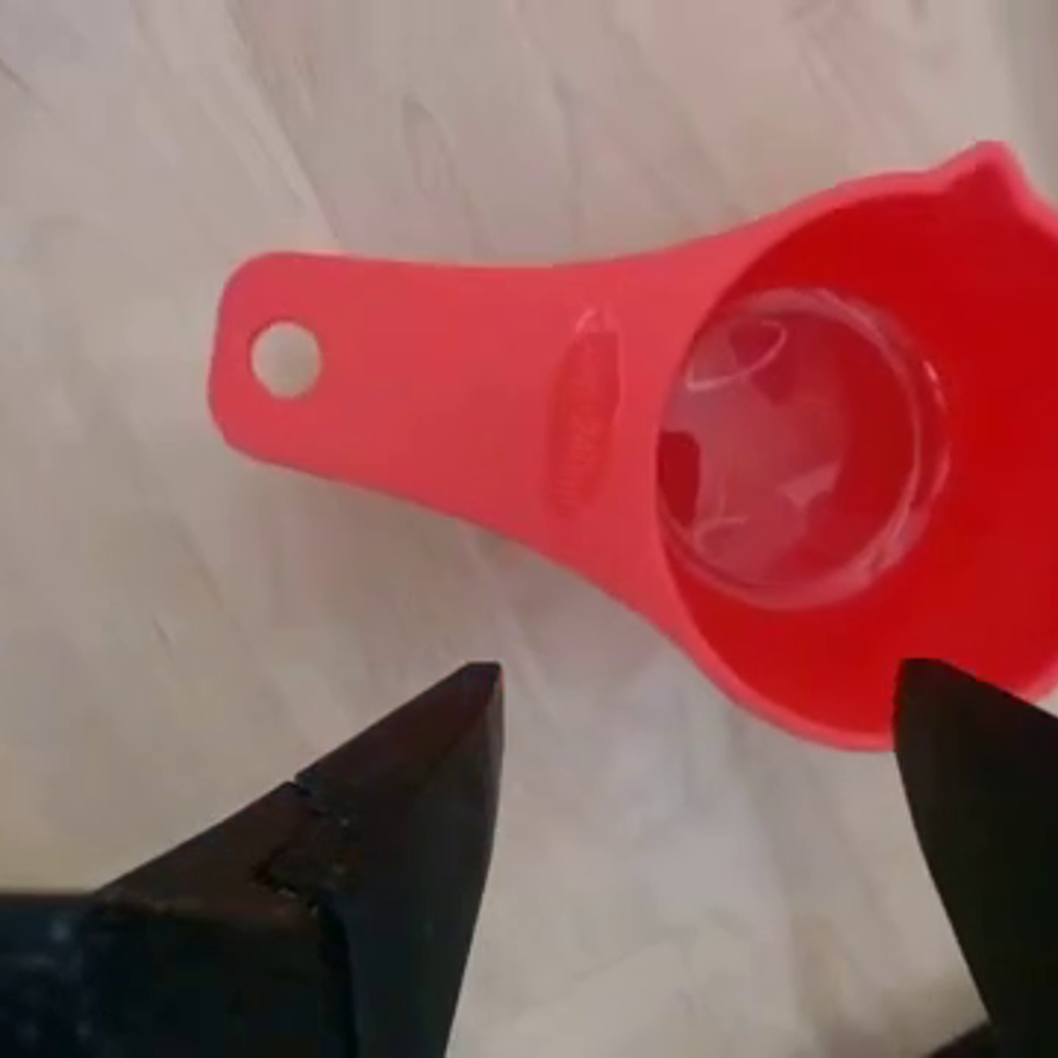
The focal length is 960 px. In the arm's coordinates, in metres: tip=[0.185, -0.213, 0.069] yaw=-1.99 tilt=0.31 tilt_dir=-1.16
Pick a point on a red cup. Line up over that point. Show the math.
Red cup: at (806, 421)
Spot straight below the gripper: (640, 645)
Error right in the image: about 0.045 m
Error up in the image: about 0.031 m
Image right, in the arm's axes = (cos(yaw), sin(yaw)) = (cos(-1.99), sin(-1.99)) = (-0.407, -0.913)
Image up, in the arm's axes = (-sin(yaw), cos(yaw)) = (0.913, -0.407)
Move = error right * image right + error up * image up = 0.045 * (-0.407, -0.913) + 0.031 * (0.913, -0.407) = (0.010, -0.054) m
Target = tip + move = (0.185, -0.213) + (0.010, -0.054) = (0.195, -0.267) m
Length of the move = sqrt(0.010^2 + (-0.054)^2) = 0.055 m
Lined up already (within 0.02 m)? 0.055 >= 0.02, so no
